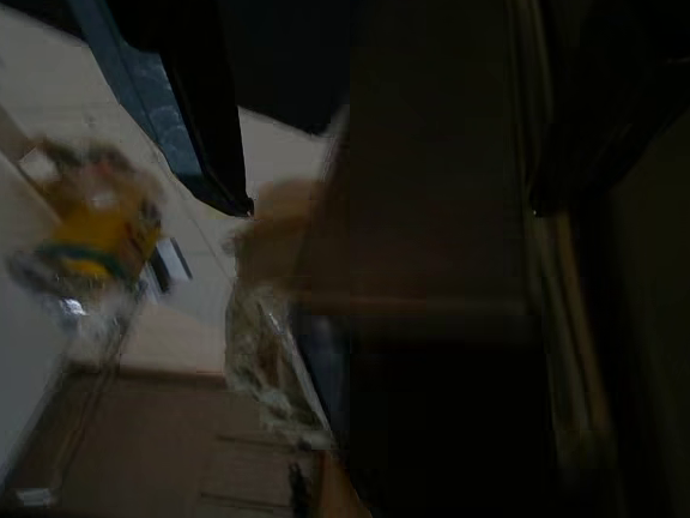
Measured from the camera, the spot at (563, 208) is 96 millimetres away.
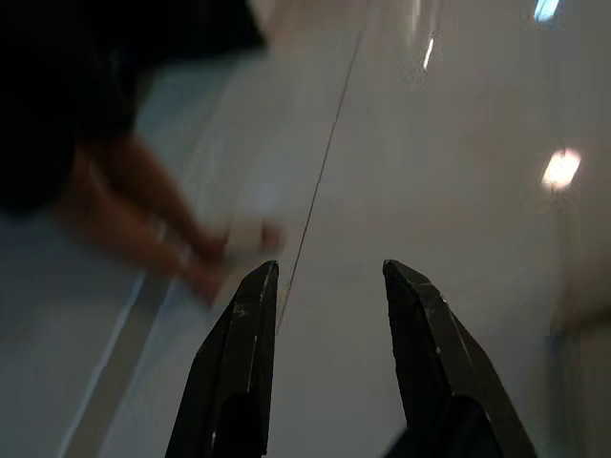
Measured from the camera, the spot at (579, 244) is 836 millimetres away.
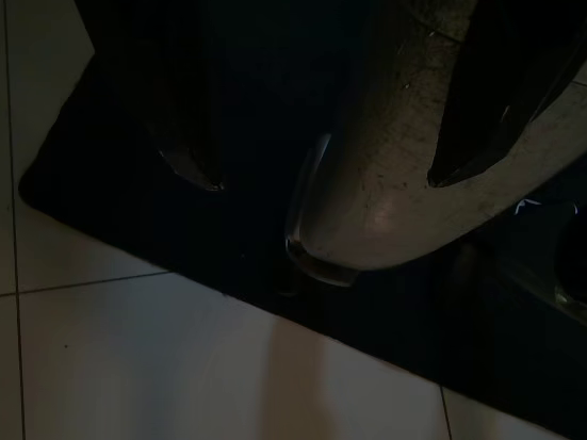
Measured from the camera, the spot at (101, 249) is 602 millimetres away.
